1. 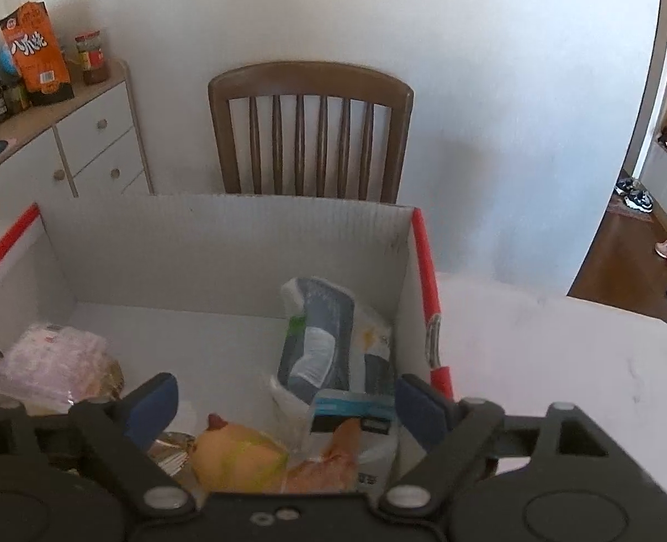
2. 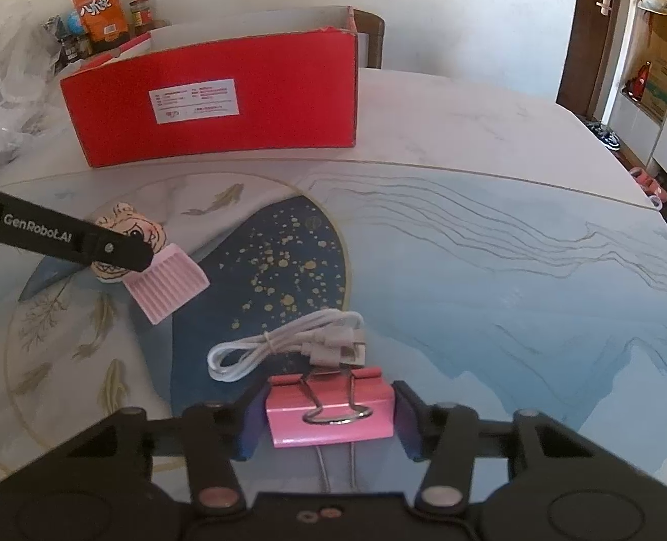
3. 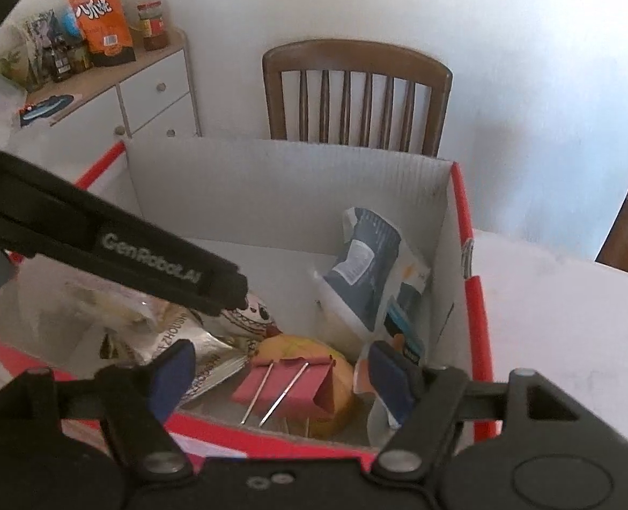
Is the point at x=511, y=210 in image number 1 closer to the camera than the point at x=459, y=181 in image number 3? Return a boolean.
false
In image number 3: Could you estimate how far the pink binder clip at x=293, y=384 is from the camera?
about 7.7 inches
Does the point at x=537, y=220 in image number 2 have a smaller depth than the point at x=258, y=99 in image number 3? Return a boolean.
true
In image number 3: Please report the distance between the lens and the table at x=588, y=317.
about 11.8 inches
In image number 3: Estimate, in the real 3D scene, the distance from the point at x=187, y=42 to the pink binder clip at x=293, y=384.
about 41.5 inches
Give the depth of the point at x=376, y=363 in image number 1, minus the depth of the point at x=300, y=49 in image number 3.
-23.3 inches
